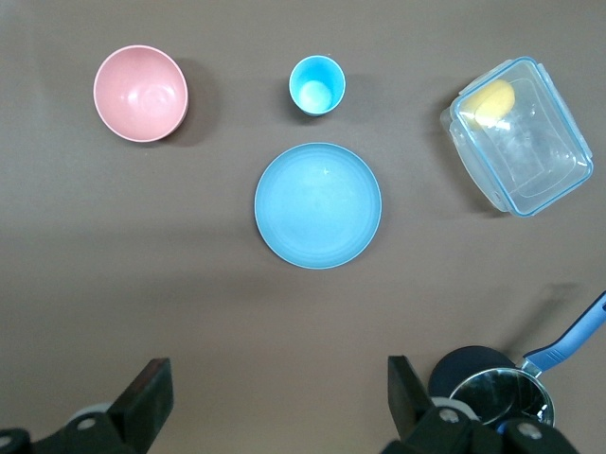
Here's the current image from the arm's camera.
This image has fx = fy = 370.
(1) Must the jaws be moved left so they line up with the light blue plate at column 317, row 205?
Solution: No.
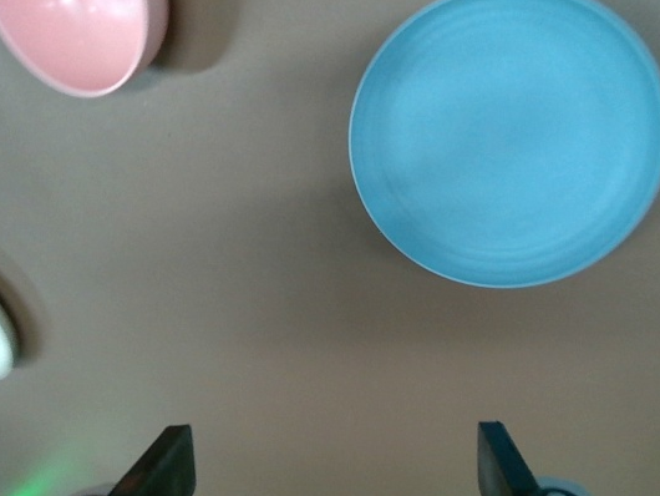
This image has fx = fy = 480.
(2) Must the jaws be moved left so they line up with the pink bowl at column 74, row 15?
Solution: Yes.
